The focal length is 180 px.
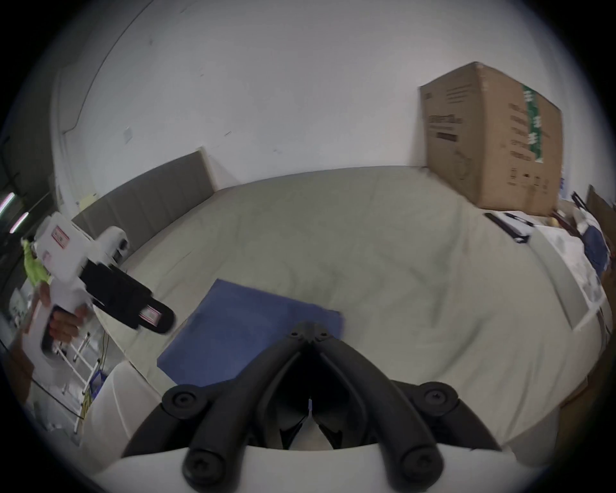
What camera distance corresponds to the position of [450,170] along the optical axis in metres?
0.595

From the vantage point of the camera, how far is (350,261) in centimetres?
34.4

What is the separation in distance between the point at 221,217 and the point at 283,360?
29.19 inches

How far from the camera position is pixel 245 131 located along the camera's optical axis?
3.327 feet

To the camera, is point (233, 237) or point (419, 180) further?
point (419, 180)

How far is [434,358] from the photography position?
0.164 meters

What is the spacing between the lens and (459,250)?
0.299 metres

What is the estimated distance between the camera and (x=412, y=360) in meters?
0.172

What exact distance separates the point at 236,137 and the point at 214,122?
8.85 inches

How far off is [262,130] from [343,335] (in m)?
1.207

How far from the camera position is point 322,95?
0.804 m

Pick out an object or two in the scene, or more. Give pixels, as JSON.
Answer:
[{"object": "shirt", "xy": [240, 330]}]

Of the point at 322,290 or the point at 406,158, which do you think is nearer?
the point at 322,290

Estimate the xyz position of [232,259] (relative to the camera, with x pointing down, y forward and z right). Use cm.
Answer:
(3.0, 42.7, -18.5)

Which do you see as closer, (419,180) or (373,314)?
(373,314)

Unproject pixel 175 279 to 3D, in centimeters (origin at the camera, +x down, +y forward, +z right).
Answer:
(8.7, 40.1, -35.4)

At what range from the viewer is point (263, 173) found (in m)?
1.180

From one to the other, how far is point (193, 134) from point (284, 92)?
2.593ft
